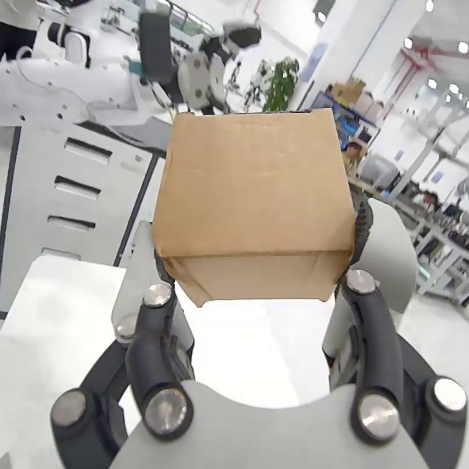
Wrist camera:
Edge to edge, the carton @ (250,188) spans 3 inches.
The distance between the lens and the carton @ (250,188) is 4 inches.
